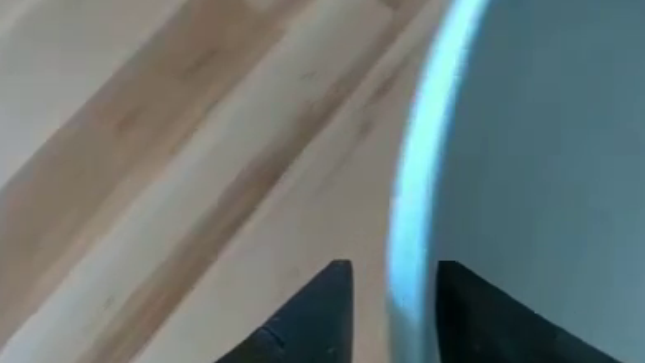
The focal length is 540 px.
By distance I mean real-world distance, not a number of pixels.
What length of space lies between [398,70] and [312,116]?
5.3cm

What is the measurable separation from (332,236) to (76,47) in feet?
0.474

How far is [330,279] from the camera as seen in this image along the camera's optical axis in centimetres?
9.4

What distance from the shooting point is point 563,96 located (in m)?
0.140

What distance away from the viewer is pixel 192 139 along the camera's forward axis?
0.823 ft

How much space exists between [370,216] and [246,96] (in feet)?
0.275

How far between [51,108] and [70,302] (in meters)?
0.085

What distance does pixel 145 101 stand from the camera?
0.249 meters

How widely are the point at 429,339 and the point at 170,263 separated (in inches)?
6.84

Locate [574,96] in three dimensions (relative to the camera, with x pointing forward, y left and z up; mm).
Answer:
(143, -69, 23)

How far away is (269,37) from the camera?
0.266 metres

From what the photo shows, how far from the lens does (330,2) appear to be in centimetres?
27.6

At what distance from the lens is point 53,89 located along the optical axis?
24.1cm

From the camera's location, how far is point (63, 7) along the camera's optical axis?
246mm

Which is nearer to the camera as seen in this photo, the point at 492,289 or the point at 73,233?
the point at 492,289

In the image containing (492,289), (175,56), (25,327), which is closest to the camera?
(492,289)

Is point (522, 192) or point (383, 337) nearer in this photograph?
point (522, 192)

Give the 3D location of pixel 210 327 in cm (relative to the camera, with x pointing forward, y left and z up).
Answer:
(24.2, 5.0, -6.6)

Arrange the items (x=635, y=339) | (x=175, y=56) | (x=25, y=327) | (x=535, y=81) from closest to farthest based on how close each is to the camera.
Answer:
(x=535, y=81) → (x=635, y=339) → (x=25, y=327) → (x=175, y=56)

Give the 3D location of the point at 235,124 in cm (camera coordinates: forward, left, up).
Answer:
(25.6, 4.1, 2.7)

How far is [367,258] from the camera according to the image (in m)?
0.262

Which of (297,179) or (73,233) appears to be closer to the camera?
(73,233)

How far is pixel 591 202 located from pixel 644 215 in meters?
0.025
